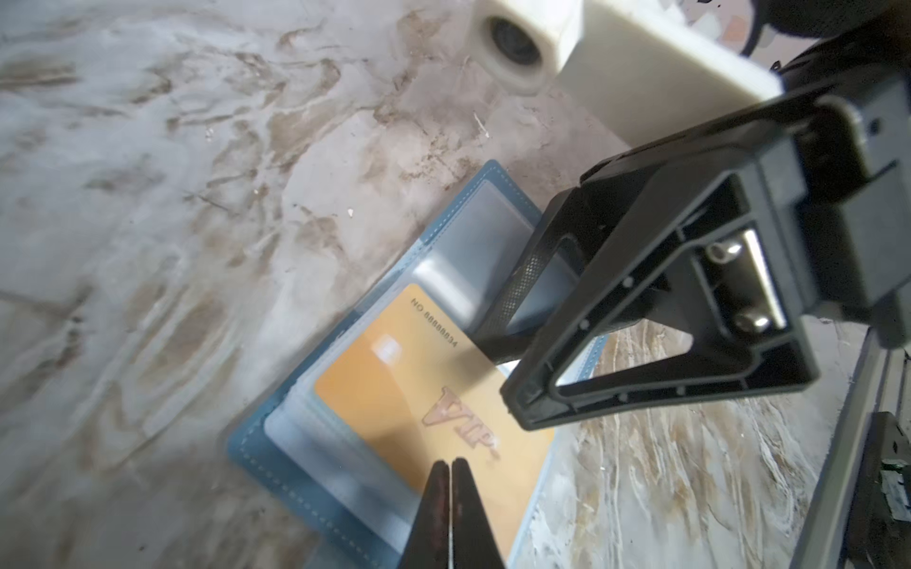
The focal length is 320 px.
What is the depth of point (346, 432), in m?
0.10
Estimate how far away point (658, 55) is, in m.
0.09
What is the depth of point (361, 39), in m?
0.18
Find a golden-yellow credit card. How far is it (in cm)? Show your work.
Pixel: (413, 384)
Edges: (361, 334), (529, 498)
Size in the image = √((529 - 361)² + (498 - 334)²) = 235 px
Actual size ≈ 8.4 cm
Depth = focal length · actual size / size in the image = 320 · 8.4 / 235 = 11.4 cm
